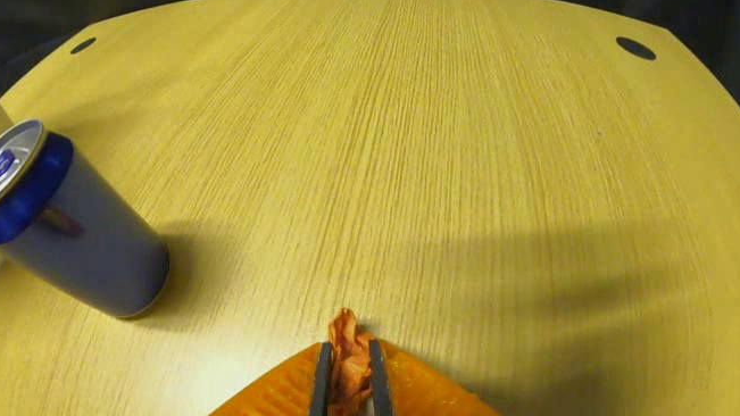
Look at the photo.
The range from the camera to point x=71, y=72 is 38 centimeters.
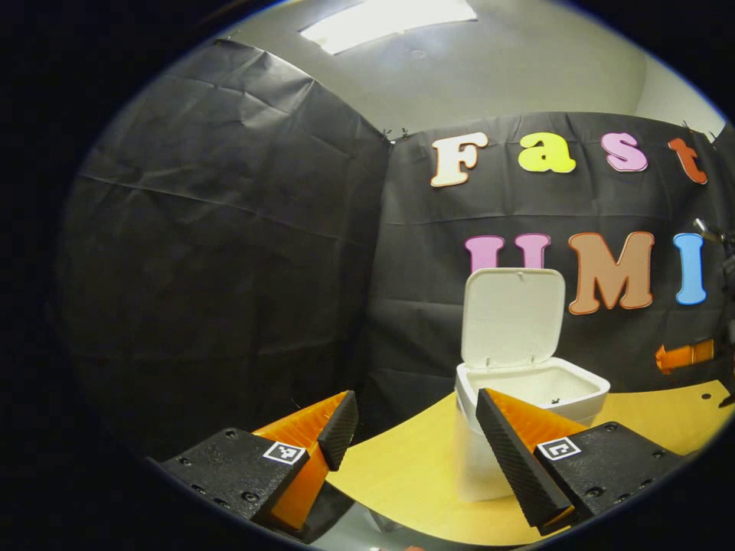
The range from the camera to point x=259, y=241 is 58 centimeters.
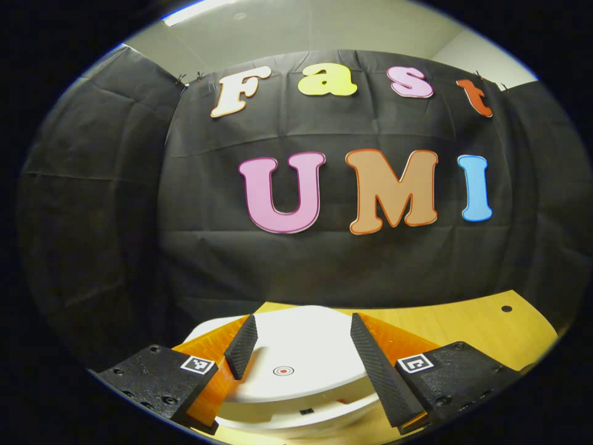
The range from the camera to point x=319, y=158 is 59 centimeters.
